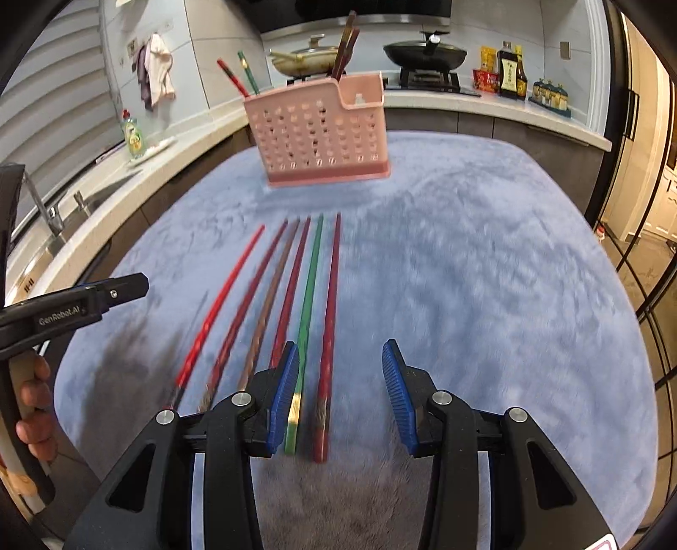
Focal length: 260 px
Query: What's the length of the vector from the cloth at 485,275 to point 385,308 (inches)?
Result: 3.6 in.
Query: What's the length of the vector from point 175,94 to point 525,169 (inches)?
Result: 42.7 in.
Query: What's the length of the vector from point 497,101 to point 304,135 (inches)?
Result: 29.6 in.
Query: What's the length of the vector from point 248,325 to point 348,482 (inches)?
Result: 5.4 in.
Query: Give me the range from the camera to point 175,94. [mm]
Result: 626 mm.
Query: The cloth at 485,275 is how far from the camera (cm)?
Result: 19.5 cm.
